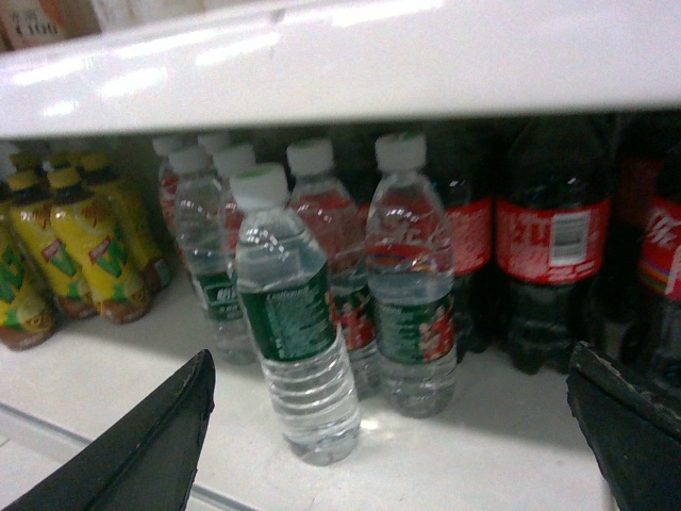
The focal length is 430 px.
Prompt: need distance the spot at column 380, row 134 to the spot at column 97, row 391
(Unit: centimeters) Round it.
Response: 39 centimeters

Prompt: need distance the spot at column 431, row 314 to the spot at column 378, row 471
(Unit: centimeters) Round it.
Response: 13 centimeters

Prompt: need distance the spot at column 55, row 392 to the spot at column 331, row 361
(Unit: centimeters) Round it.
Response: 36 centimeters

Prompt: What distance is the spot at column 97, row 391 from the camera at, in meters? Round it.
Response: It's roughly 0.45 meters from the lens.

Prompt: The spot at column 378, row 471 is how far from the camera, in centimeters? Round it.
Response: The spot at column 378, row 471 sits about 32 centimeters away.

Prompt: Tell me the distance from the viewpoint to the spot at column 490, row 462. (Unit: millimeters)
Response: About 309 millimeters from the camera.

